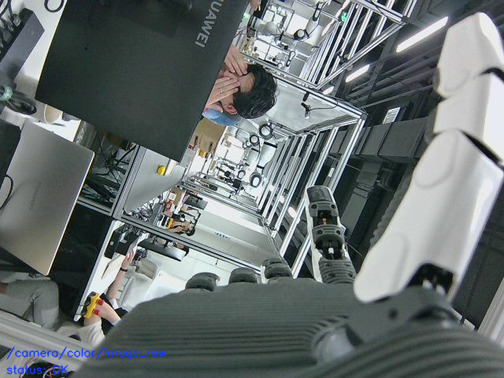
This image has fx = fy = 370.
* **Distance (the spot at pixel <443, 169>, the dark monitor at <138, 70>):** 68.9 cm.
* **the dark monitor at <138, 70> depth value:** 68.1 cm.
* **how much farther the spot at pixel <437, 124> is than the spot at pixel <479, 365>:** 2.5 cm.
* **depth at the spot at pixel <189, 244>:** 228.6 cm.
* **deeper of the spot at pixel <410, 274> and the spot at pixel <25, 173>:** The spot at pixel <25, 173>.
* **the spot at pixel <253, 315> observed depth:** 8.8 cm.
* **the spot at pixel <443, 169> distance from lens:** 8.1 cm.
